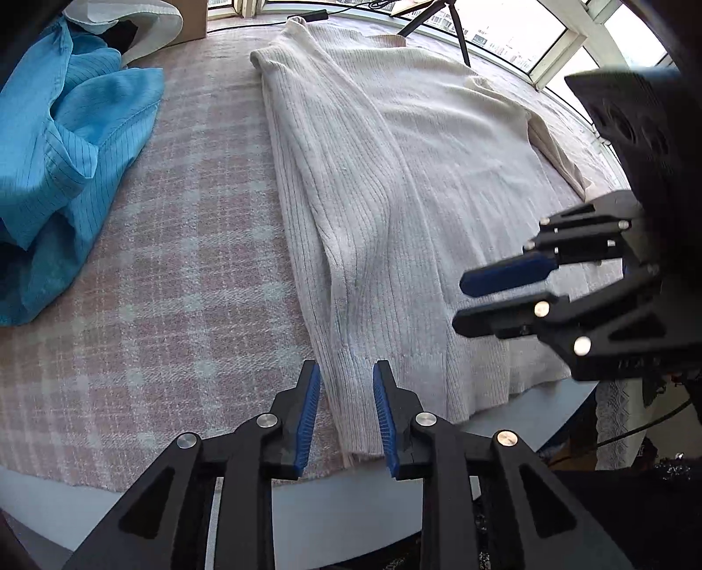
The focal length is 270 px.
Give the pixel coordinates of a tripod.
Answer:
(459,32)

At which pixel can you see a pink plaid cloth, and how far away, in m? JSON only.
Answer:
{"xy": [176, 263], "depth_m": 0.147}

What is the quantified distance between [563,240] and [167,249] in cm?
22.8

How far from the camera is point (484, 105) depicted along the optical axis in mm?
246

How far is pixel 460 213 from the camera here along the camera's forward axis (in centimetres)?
19.2

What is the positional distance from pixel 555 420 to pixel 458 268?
17.1 cm

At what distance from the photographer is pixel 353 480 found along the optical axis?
0.133 m

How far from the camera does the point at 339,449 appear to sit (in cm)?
13.6

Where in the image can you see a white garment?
(144, 26)

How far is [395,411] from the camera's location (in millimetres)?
86

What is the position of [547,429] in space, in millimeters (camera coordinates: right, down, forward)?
(174, 116, 164)

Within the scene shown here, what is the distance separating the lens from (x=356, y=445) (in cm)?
12.9

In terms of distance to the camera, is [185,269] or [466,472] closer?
[466,472]

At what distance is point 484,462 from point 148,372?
174mm

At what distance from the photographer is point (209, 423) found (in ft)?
0.414

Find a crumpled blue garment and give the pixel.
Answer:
(65,152)

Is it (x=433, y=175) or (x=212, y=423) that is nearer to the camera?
(x=212, y=423)

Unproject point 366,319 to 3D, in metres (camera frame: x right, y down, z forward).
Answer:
(0.011, 0.014, 0.155)

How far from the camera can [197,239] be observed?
15.4 cm

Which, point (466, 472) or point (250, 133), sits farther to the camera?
point (250, 133)

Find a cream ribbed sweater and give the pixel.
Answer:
[395,176]

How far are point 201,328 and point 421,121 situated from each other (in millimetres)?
261
